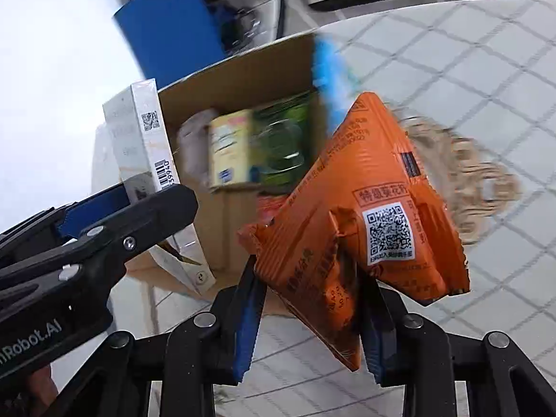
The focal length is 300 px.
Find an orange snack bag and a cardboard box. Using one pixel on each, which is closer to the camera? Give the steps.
Orange snack bag: at (366, 206), depth ≈ 8.9 cm
Cardboard box: at (271, 72), depth ≈ 31.1 cm
Depths: 8.9 < 31.1
Closer to the camera: orange snack bag
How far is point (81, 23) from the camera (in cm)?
58.3
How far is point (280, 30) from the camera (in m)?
0.803
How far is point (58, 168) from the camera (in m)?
0.585
